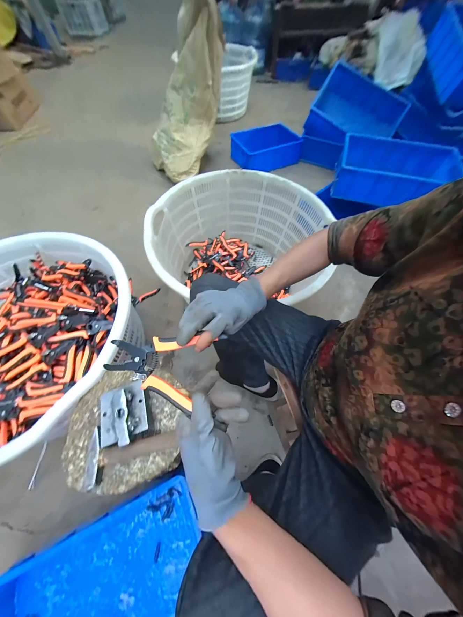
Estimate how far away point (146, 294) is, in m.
0.910
